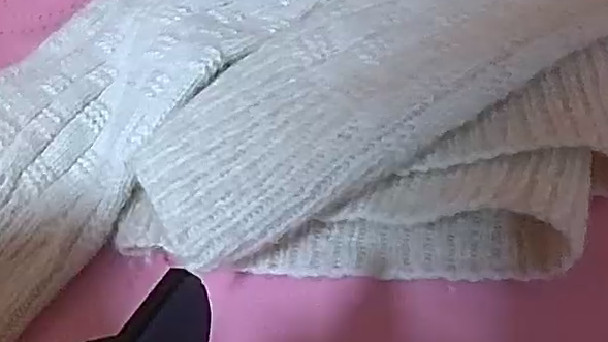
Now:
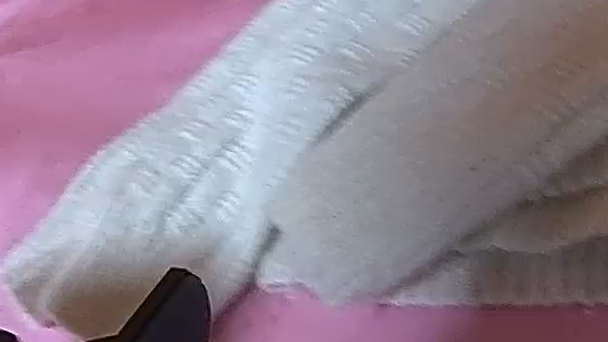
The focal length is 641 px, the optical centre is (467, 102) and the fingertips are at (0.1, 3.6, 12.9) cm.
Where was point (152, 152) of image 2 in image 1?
[10, 104]
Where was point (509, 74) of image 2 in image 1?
[382, 50]
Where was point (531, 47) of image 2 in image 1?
[404, 25]
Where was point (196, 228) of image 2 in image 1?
[51, 185]
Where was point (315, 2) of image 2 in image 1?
out of view
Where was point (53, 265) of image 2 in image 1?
out of view
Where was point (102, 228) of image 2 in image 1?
out of view
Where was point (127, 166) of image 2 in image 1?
out of view
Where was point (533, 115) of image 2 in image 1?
[405, 90]
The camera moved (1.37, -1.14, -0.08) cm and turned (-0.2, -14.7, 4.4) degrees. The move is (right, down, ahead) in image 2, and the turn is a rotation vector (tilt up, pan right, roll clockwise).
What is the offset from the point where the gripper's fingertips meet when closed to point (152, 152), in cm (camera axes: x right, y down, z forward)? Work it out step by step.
In image 1: (10, 104)
Lens distortion: too large to triangulate
Depth ≈ 30.3 cm
Right of the camera ≈ -16.4 cm
Down from the camera ≈ 2.6 cm
Offset = (right, down, depth) − fingertips = (-16.4, 2.6, 30.3) − (0.1, 3.6, 12.9) = (-16.5, -1.0, 17.4) cm
Between the fingers? no
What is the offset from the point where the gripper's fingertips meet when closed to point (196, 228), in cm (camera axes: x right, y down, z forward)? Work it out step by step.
In image 1: (51, 185)
Lens distortion: too large to triangulate
Depth ≈ 27.7 cm
Right of the camera ≈ -12.7 cm
Down from the camera ≈ 5.9 cm
Offset = (right, down, depth) − fingertips = (-12.7, 5.9, 27.7) − (0.1, 3.6, 12.9) = (-12.8, 2.3, 14.8) cm
Between the fingers? no
